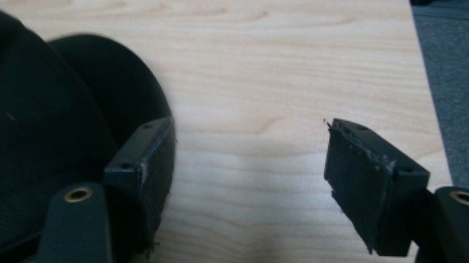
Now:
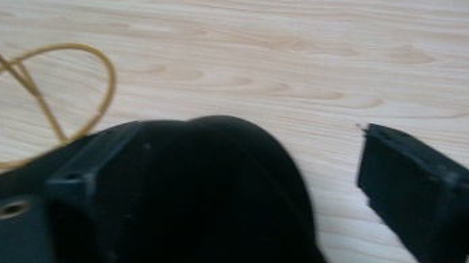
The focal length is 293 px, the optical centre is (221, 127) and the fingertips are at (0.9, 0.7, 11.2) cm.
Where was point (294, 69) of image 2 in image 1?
out of view
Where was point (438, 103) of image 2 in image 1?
[326, 11]
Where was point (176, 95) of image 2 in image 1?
[37, 24]
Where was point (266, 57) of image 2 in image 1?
out of view
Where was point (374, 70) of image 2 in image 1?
out of view
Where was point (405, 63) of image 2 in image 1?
out of view
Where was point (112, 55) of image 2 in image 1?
out of view
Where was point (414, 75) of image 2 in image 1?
out of view
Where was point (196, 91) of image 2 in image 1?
[62, 19]
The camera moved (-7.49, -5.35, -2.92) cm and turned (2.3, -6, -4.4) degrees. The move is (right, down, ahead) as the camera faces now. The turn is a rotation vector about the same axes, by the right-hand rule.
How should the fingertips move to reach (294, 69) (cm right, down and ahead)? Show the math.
In image 1: out of view, so can't triangulate
Estimated depth ≈ 28.7 cm
Right of the camera = (x - centre x) × depth / focal length = (294 - 221) × 28.7 / 293 = 7.2 cm
Down from the camera = (y - centre y) × depth / focal length = (69 - 127) × 28.7 / 293 = -5.7 cm
From the fingertips = (right, down, depth) - fingertips = (7.2, -5.7, 28.7) - (0.9, 0.7, 11.2) = (6.3, -6.4, 17.5) cm
Between the fingers? no
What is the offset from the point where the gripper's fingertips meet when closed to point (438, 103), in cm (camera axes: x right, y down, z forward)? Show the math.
In image 1: (326, 11)
Lens distortion: small
With the camera's turn undone = (326, 11) rotated by (-2.3, 6, 4.4) degrees = (369, 29)
Disparity in y = 29 - 103 = -74 px
Pixels from centre = 29 - 127 = -98 px
Depth = (focal length × move down - pixels from centre × move ahead) / disparity = (293 × (-5.35) - (-98) × (-2.92)) / (-74) = (-1567.55 - 286.16) / (-74) = -1853.71 / (-74) = 25.1 cm
Right of the camera ≈ 18.8 cm
Down from the camera ≈ -2.0 cm
From the fingertips = (right, down, depth) - fingertips = (18.8, -2.0, 25.1) - (0.9, 0.7, 11.2) = (17.9, -2.7, 13.9) cm
Between the fingers? no
